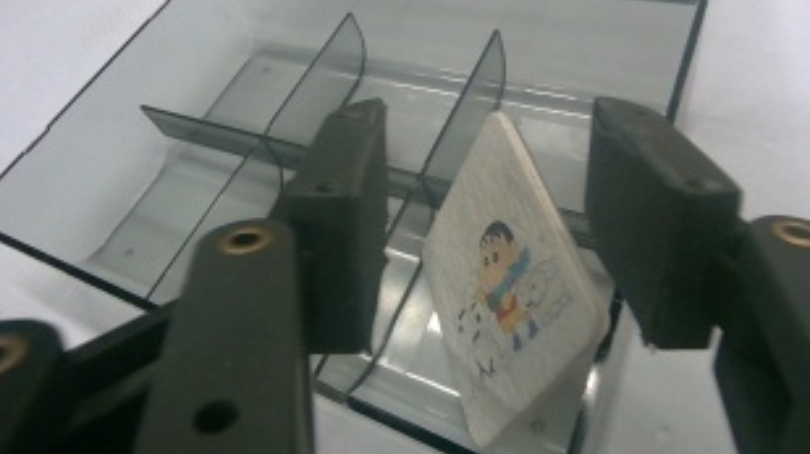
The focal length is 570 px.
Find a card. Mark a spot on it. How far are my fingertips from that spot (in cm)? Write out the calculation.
Where the fingertips would meet: at (492, 185), depth ≈ 11.2 cm
Card: at (515, 297), depth ≈ 11.7 cm
Forward = object depth − fingertip depth = 11.7 − 11.2 = 0.5 cm
Right of the fingertips ≈ 0.5 cm
Down from the fingertips ≈ 2.3 cm
Straight-line distance = √(forward² + right² + down²) = √(0.5² + 0.5² + 2.3²) = 2.4 cm
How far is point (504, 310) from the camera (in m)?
0.12
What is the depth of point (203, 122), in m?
0.19
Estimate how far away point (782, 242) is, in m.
0.07
